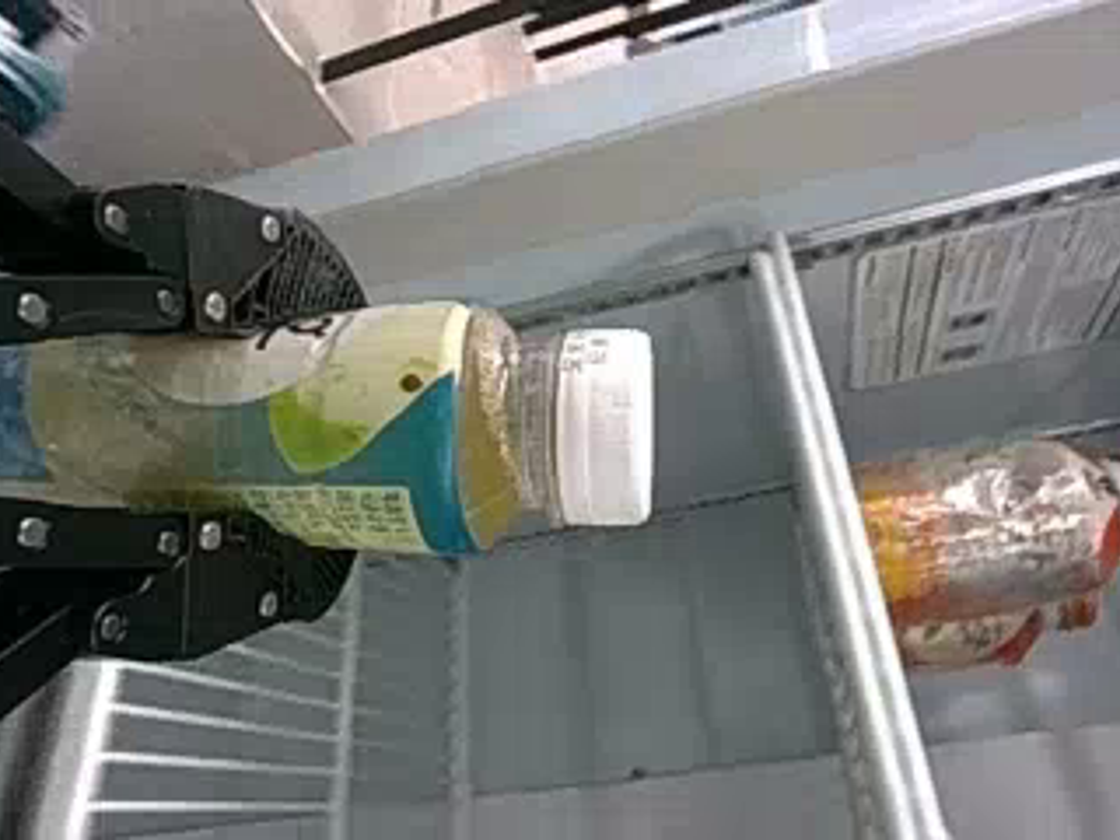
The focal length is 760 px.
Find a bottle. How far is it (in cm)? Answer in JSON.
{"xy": [393, 428], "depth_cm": 13.9}
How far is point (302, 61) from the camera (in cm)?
106.0
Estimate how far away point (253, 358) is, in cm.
14.7
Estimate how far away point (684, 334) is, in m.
0.388
